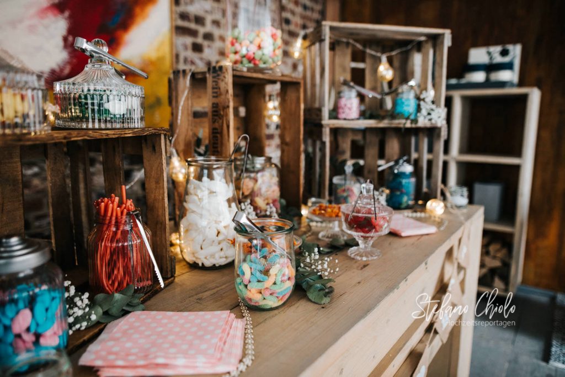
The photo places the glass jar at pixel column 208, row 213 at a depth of 1.0 m.
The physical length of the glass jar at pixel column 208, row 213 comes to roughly 0.2 m.
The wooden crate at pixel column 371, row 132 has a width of 0.4 m.
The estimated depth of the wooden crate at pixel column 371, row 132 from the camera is 1.6 m.
